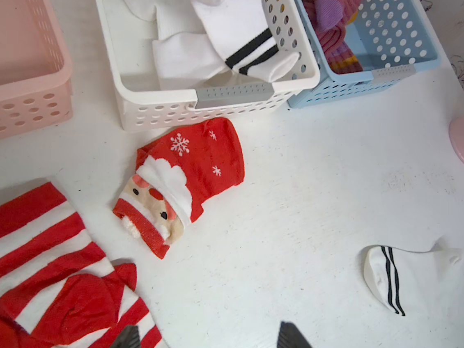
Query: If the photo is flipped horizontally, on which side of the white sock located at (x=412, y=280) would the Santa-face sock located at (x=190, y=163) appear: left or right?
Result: right
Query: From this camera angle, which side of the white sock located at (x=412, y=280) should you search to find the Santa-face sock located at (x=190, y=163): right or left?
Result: left
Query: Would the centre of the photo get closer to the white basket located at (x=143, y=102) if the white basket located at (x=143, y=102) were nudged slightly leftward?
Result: no
